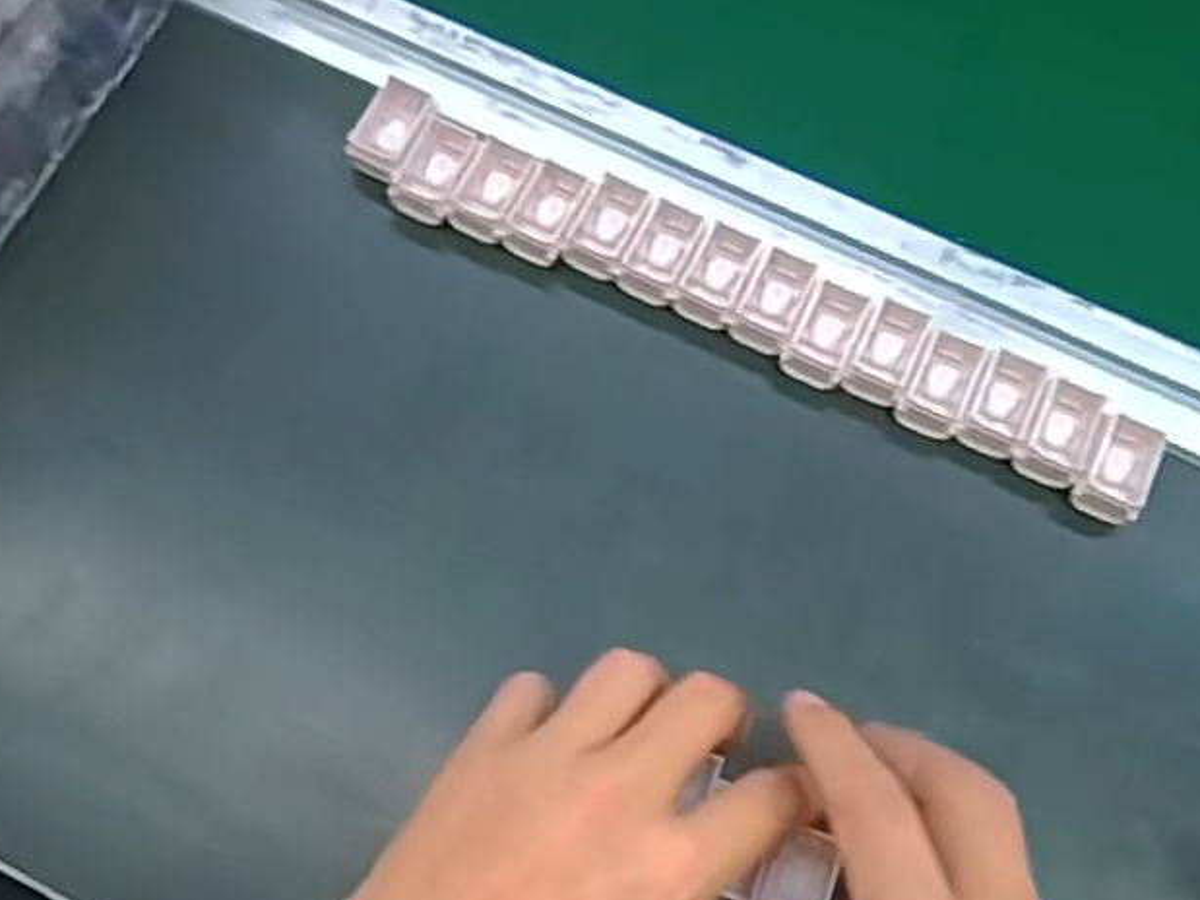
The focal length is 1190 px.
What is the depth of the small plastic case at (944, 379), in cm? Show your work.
Endpoints: (962, 338), (917, 433)
Physical size ≈ 3.7 cm
Apparent size = √((962 − 917)² + (433 − 338)²) = 105 px
Distance = focal length × physical size ÷ apparent size = 1190 × 3.7 ÷ 105 = 41.9 cm
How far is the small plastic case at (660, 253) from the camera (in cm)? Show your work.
Endpoints: (683, 207), (637, 300)
Physical size ≈ 3.7 cm
Apparent size = √((683 − 637)² + (300 − 207)²) = 104 px
Distance = focal length × physical size ÷ apparent size = 1190 × 3.7 ÷ 104 = 42.3 cm
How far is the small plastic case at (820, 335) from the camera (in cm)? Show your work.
Endpoints: (846, 287), (802, 383)
Physical size ≈ 3.7 cm
Apparent size = √((846 − 802)² + (383 − 287)²) = 106 px
Distance = focal length × physical size ÷ apparent size = 1190 × 3.7 ÷ 106 = 41.5 cm
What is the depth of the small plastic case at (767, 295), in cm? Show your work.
Endpoints: (796, 255), (750, 348)
Physical size ≈ 3.7 cm
Apparent size = √((796 − 750)² + (348 − 255)²) = 104 px
Distance = focal length × physical size ÷ apparent size = 1190 × 3.7 ÷ 104 = 42.3 cm
